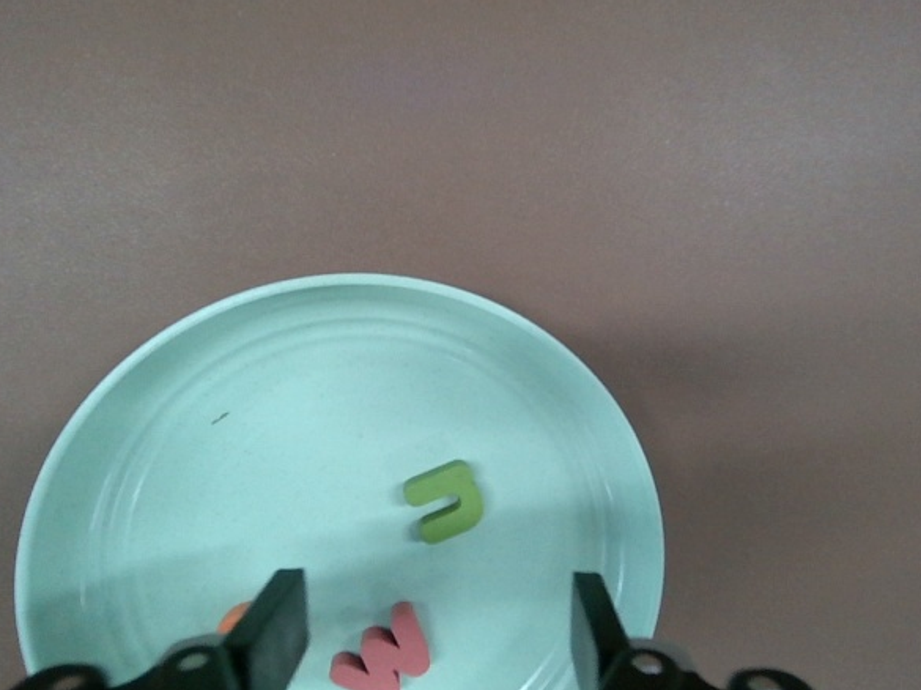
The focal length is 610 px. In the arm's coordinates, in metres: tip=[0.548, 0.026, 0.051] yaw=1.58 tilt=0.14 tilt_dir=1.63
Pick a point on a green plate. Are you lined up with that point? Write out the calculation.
Green plate: pixel (180, 456)
Spot straight below the gripper: (430, 537)
Error right in the image ≈ -0.080 m
Error up in the image ≈ 0.032 m
Image right, in the arm's axes = (cos(yaw), sin(yaw)) = (cos(1.58), sin(1.58)) = (-0.009, 1.000)
Image up, in the arm's axes = (-sin(yaw), cos(yaw)) = (-1.000, -0.009)
Move = error right * image right + error up * image up = -0.080 * (-0.009, 1.000) + 0.032 * (-1.000, -0.009) = (-0.031, -0.080) m
Goal = tip + move = (0.548, 0.026) + (-0.031, -0.080) = (0.517, -0.054) m
Length of the move = sqrt((-0.031)^2 + (-0.080)^2) = 0.086 m
Lined up (within 0.02 m)? 0.086 >= 0.02, so no
